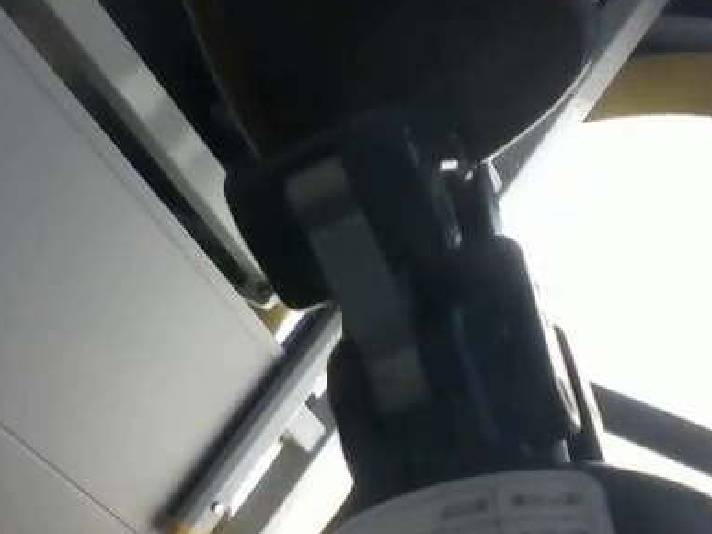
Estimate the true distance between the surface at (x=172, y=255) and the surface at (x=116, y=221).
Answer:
Around 0.14 m.
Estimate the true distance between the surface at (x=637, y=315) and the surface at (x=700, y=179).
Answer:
Around 0.30 m.
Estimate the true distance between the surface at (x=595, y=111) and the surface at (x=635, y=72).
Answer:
Around 0.12 m.
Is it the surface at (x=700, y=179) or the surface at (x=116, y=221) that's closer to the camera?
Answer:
The surface at (x=116, y=221).
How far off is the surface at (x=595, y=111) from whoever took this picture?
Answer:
Around 2.58 m.
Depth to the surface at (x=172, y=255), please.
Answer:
Around 1.80 m.
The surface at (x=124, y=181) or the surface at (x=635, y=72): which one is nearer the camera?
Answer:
The surface at (x=124, y=181).
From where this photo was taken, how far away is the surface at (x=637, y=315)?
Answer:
Around 2.36 m.
